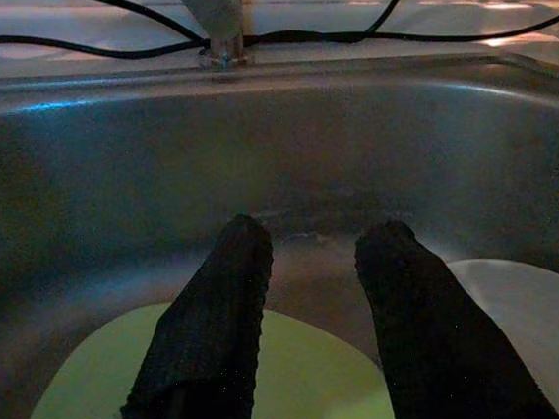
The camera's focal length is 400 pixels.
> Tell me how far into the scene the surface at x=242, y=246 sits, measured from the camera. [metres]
about 0.086 m
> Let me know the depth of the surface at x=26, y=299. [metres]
about 0.293 m
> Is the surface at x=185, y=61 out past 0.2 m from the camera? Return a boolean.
true
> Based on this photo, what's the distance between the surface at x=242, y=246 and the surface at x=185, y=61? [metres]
about 0.285 m
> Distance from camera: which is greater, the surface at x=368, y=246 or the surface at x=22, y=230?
the surface at x=22, y=230
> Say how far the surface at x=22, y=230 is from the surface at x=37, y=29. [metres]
about 0.160 m
